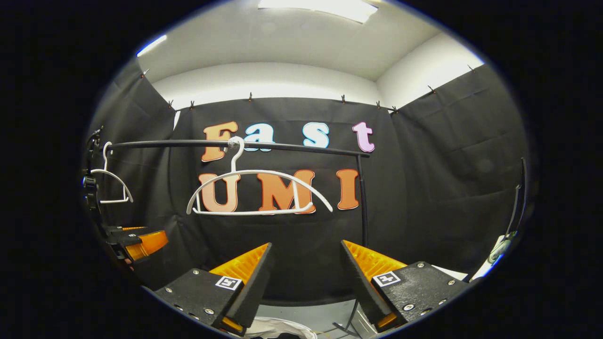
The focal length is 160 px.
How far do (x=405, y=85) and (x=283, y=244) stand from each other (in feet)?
8.008

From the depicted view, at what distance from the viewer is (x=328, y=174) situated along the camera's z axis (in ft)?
3.410

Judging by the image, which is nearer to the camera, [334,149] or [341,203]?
[334,149]

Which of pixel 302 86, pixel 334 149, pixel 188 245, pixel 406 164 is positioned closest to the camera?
pixel 334 149

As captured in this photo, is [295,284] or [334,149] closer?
[334,149]

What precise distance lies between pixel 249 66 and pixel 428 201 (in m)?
2.626

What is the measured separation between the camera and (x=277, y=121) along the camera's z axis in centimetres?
107.1

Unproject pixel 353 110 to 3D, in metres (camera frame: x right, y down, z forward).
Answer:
(0.446, -0.615, 1.157)

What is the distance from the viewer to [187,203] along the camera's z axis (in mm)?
856

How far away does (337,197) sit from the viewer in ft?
3.295

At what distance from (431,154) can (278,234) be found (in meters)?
1.356

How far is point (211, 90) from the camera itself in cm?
121.1

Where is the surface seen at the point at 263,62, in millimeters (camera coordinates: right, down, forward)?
(-551, -1791, 1534)

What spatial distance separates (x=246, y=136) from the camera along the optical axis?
1.028 m

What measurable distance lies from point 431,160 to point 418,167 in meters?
0.153

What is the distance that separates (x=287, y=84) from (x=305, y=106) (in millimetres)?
838

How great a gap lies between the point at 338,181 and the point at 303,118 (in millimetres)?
595

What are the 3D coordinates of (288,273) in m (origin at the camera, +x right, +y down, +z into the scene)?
(-0.095, 0.786, 0.825)

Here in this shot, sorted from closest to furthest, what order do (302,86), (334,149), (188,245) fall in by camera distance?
(334,149) → (188,245) → (302,86)

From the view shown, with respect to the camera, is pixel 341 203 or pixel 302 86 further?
pixel 302 86

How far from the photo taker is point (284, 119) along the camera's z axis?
1.079 m

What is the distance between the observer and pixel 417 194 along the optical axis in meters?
1.009

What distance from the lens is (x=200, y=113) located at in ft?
3.258
